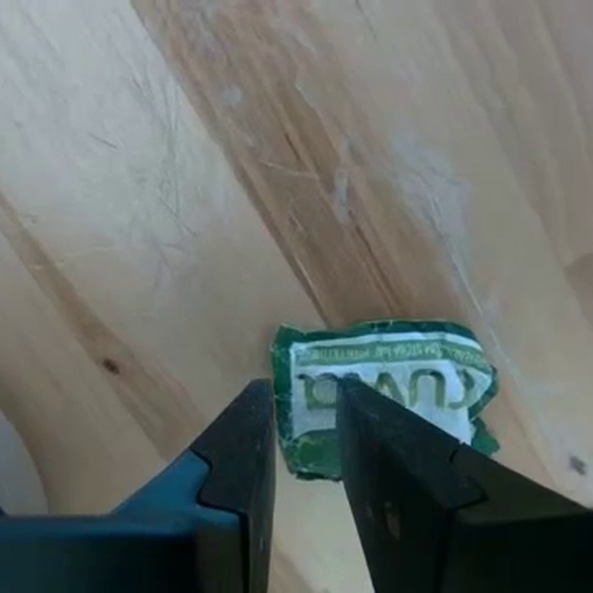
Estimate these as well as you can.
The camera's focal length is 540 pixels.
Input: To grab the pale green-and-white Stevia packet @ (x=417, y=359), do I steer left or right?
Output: Right.
